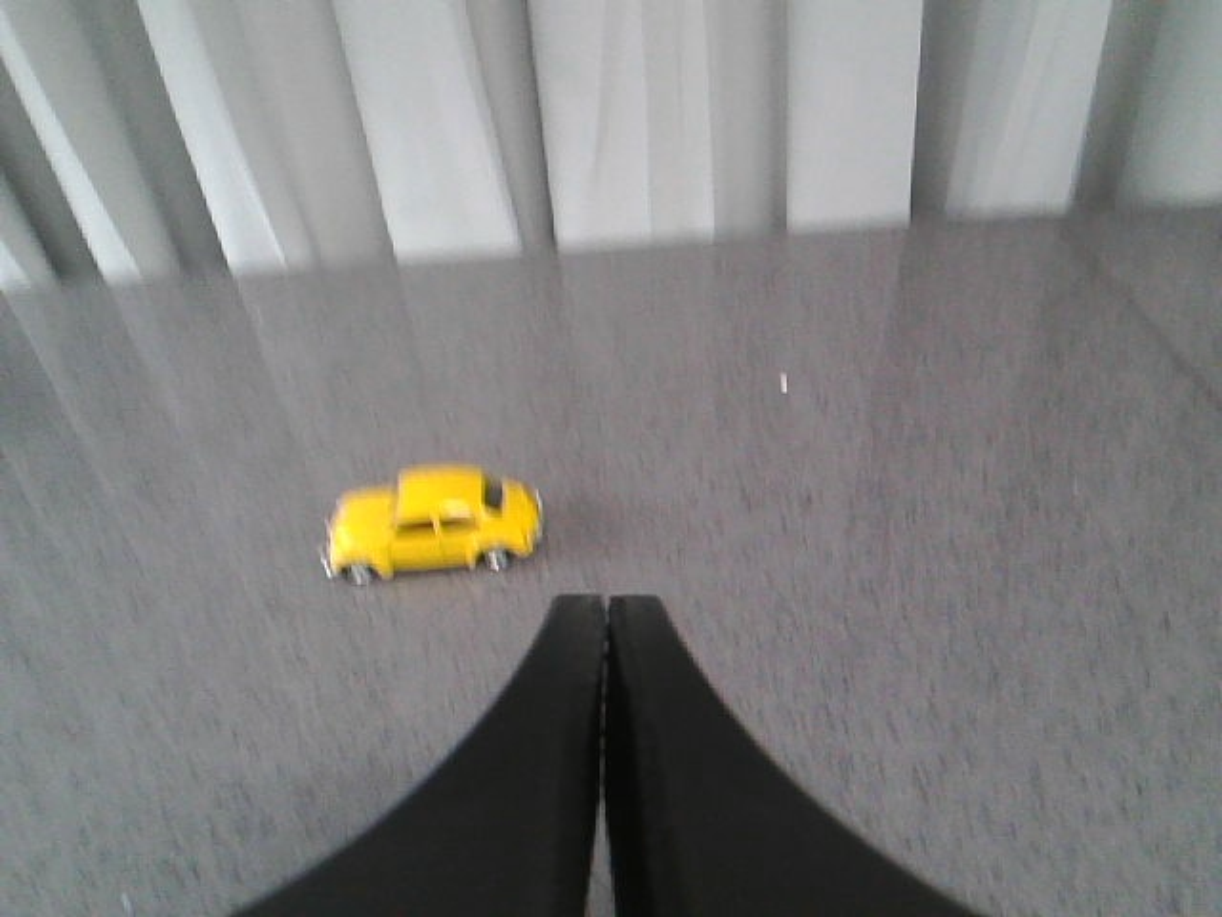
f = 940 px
- Let's figure out how wide the yellow beetle is.
- Approximately 0.05 m.
- what depth is the yellow beetle at
- Around 0.46 m.
- How far does the yellow beetle extend at its longest?
- Around 0.11 m, longest side.
